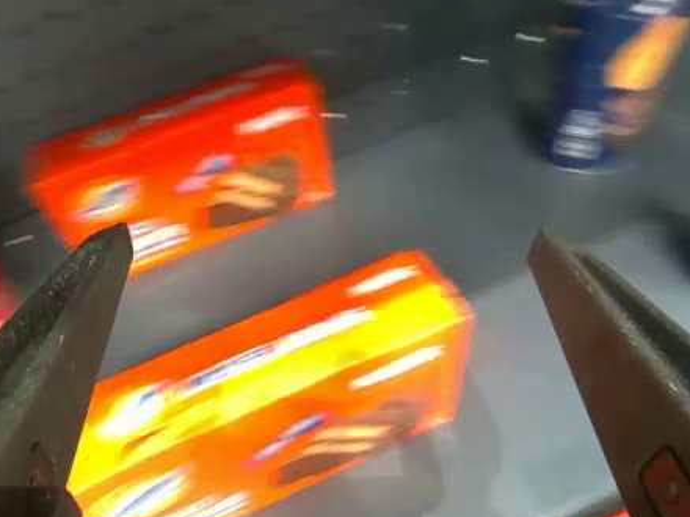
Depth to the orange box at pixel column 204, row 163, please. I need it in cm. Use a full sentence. The orange box at pixel column 204, row 163 appears at a camera distance of 32.8cm.
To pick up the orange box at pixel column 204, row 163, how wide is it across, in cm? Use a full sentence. The span of the orange box at pixel column 204, row 163 from edge to edge is 10.4cm.
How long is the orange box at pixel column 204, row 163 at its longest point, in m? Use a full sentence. From one end to the other, the orange box at pixel column 204, row 163 is roughly 0.182m.
